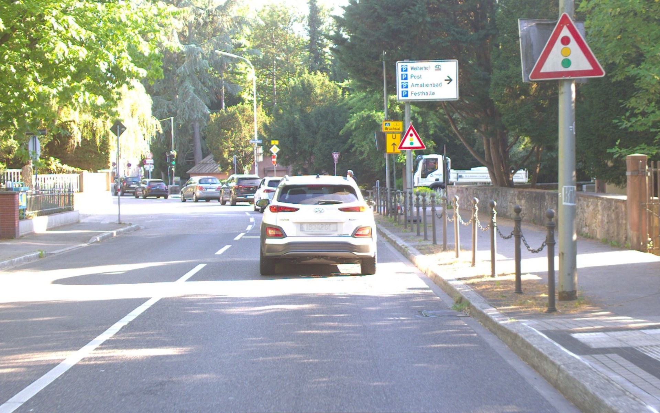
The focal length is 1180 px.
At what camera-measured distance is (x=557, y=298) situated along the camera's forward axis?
1366 centimetres

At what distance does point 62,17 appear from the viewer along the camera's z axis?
30.4m

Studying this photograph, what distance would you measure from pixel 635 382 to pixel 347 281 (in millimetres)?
9365

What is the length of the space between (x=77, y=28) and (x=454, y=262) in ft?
51.0

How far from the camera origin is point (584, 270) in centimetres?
1666

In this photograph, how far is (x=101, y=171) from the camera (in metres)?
54.3

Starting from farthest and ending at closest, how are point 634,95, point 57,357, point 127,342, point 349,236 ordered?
point 634,95
point 349,236
point 127,342
point 57,357

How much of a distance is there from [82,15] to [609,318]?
2363 centimetres

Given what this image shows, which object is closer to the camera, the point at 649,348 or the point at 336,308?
the point at 649,348

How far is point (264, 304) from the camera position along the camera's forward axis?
13891mm

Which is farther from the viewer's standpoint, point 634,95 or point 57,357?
point 634,95

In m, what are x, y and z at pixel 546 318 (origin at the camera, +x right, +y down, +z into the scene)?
(2.18, 1.15, 11.77)

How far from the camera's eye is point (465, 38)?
1580 inches

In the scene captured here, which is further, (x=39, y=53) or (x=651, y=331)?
(x=39, y=53)

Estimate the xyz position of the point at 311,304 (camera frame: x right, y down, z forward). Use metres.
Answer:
(-0.19, 1.19, 13.91)

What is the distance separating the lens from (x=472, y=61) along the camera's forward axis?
4235 cm

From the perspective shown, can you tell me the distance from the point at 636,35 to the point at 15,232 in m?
16.2

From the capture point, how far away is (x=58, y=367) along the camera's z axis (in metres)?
9.18

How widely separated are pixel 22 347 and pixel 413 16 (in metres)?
30.7

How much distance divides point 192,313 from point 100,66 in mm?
22797

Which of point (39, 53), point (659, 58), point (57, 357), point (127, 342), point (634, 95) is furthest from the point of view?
point (39, 53)

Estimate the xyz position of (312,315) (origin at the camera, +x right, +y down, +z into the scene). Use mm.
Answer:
(-161, 1217, 12746)

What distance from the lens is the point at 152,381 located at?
865 cm
